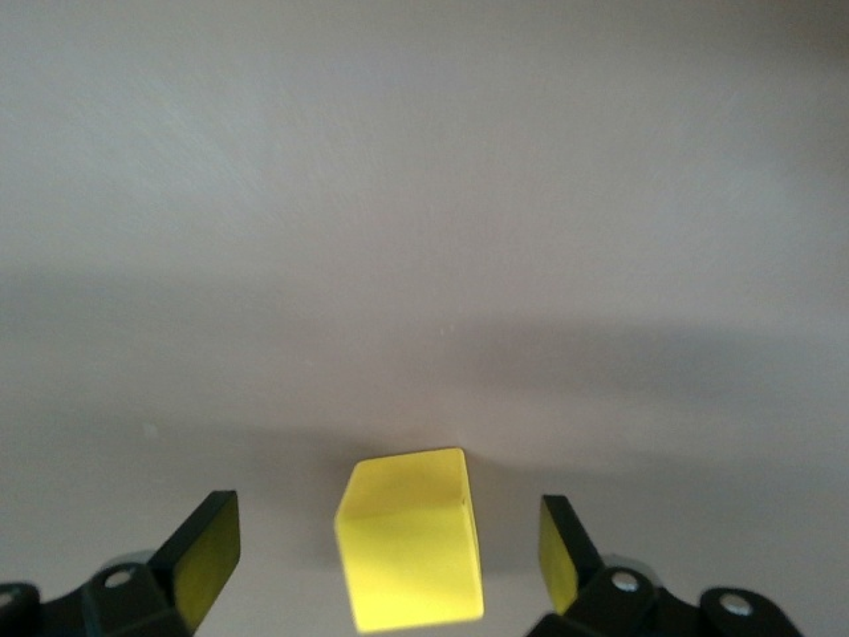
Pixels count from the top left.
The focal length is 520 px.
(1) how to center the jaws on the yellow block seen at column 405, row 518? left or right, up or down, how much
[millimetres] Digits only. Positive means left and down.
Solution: (-3, +14)
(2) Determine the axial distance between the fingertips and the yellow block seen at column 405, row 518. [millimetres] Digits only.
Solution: 19
